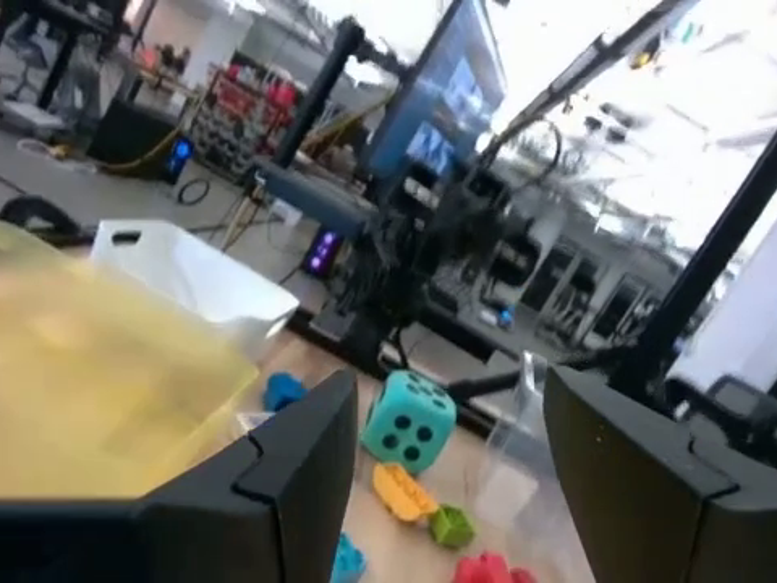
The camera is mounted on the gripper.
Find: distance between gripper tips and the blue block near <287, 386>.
44.8 centimetres.

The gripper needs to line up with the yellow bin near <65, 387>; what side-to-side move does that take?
27.4 centimetres left.

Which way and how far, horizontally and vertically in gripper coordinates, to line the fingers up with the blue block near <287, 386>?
13.5 centimetres left / 21.1 centimetres down.

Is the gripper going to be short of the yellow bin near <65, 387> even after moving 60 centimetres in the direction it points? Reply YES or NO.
NO.

